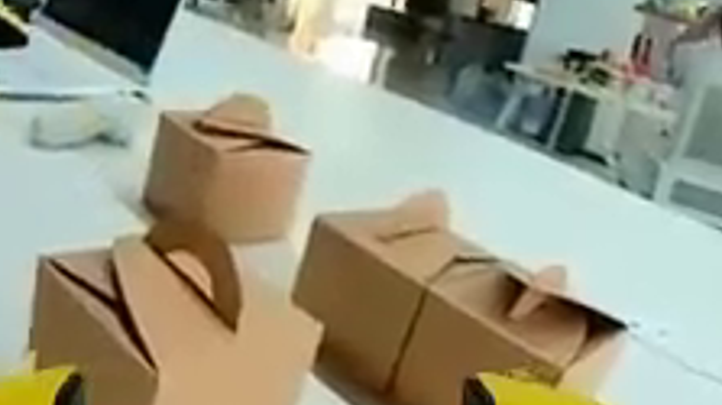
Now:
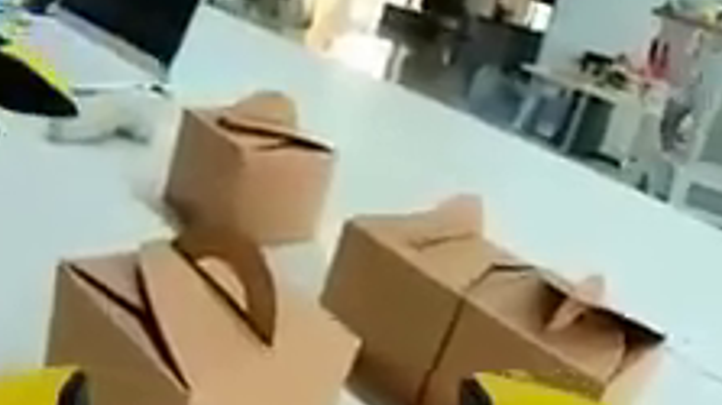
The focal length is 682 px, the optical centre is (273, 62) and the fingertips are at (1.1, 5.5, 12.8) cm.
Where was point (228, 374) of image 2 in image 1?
[194, 359]
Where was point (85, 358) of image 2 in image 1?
[72, 353]
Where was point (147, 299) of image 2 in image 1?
[120, 291]
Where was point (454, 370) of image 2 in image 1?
[434, 364]
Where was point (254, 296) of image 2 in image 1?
[219, 285]
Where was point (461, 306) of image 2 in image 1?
[424, 296]
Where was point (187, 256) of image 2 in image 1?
[158, 249]
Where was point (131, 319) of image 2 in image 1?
[105, 309]
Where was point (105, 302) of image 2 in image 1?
[81, 294]
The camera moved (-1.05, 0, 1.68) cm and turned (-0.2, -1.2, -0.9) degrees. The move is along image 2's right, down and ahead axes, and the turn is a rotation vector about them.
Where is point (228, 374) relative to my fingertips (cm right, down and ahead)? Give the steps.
Match in image 1: (194, 359)
Lens distortion: too large to triangulate
Estimated depth ≈ 22.5 cm
Right of the camera ≈ -1.6 cm
Down from the camera ≈ 11.1 cm
From the fingertips = (right, down, depth) − fingertips = (-1.6, 11.1, 22.5) − (1.1, 5.5, 12.8) = (-2.7, 5.6, 9.7) cm
Between the fingers? no
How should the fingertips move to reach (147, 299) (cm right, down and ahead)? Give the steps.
Match in image 1: (120, 291)
Lens distortion: too large to triangulate
Estimated depth ≈ 25.3 cm
Right of the camera ≈ -5.0 cm
Down from the camera ≈ 9.3 cm
From the fingertips = (right, down, depth) − fingertips = (-5.0, 9.3, 25.3) − (1.1, 5.5, 12.8) = (-6.1, 3.8, 12.5) cm
Between the fingers? no
